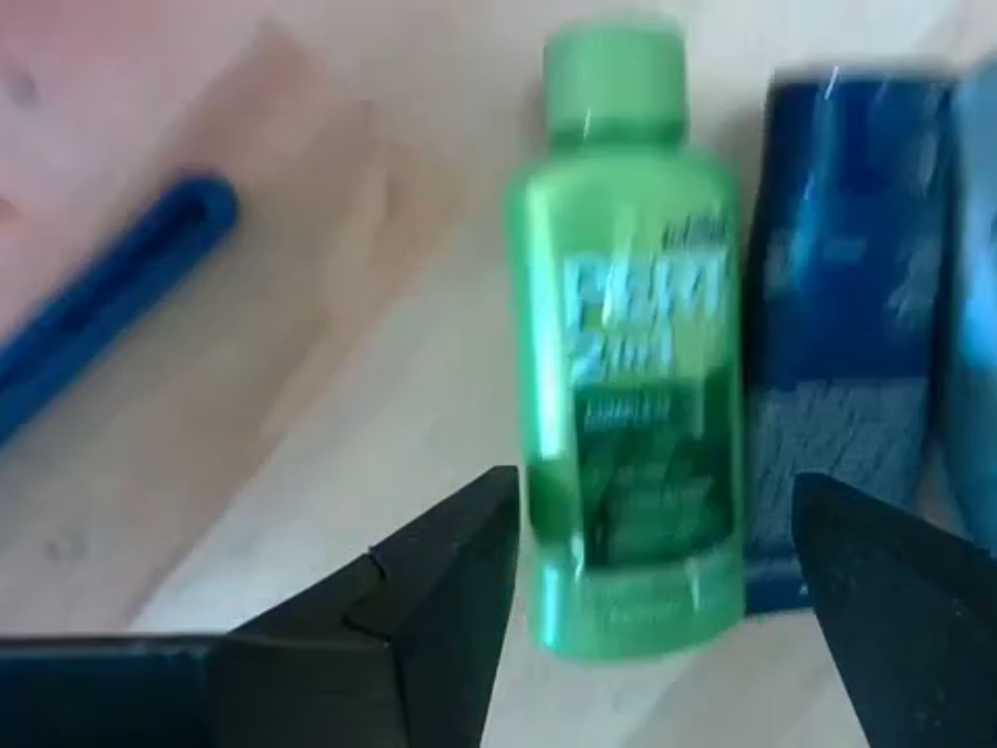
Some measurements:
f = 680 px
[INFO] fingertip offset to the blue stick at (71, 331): Left: 9 cm / up: 3 cm / forward: 0 cm.
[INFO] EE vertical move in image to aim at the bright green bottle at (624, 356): Up.
